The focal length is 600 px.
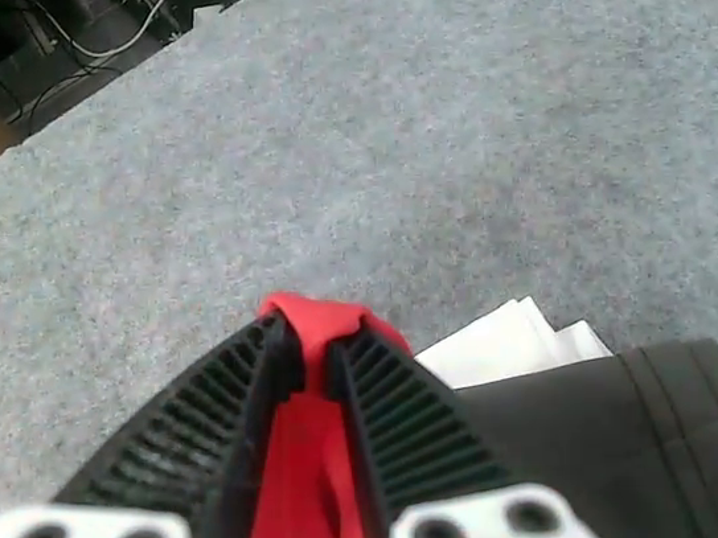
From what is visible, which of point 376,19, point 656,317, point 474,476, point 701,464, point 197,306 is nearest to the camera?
point 474,476

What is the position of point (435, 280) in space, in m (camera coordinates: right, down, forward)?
(0.030, 0.005, 0.238)

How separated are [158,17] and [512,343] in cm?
143.4

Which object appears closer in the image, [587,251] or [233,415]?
[233,415]

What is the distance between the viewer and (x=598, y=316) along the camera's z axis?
22.1 cm

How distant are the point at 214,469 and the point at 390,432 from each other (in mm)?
28

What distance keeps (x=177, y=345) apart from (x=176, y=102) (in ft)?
0.423

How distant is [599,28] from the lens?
0.884ft

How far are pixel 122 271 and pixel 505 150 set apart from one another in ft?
0.576

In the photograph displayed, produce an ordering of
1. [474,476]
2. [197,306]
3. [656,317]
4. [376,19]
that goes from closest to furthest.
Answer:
[474,476]
[656,317]
[197,306]
[376,19]

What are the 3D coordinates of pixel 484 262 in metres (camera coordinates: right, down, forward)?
(0.049, -0.003, 0.237)

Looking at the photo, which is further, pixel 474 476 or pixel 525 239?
pixel 525 239

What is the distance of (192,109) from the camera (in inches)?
11.69

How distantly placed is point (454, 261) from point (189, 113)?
15.4 centimetres

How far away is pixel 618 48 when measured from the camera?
10.38 inches

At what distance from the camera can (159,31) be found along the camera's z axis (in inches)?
54.72

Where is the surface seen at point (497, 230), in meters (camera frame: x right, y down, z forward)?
(0.055, -0.015, 0.241)

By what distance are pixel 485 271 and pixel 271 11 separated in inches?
7.28

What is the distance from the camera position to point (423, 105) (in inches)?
10.70

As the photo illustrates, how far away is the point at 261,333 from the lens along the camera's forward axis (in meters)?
0.123

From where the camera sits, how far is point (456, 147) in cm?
26.0

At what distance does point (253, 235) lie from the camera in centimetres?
26.1

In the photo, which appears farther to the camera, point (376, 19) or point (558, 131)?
point (376, 19)
